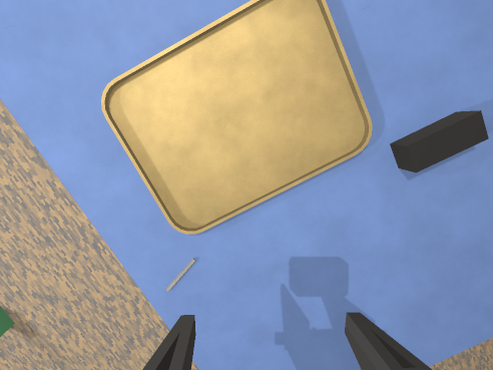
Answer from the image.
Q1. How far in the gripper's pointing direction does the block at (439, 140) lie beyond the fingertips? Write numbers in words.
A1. Two hundred sixty-four millimetres

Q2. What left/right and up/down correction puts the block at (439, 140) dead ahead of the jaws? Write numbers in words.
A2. Right: two hundred fifteen millimetres and up: thirty-two millimetres

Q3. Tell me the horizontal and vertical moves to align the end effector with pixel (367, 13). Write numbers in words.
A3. Right: one hundred thirty-eight millimetres and up: one hundred sixty-four millimetres

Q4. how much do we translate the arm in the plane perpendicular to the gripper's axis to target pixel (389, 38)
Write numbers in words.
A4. Right: one hundred sixty-five millimetres and up: one hundred forty millimetres

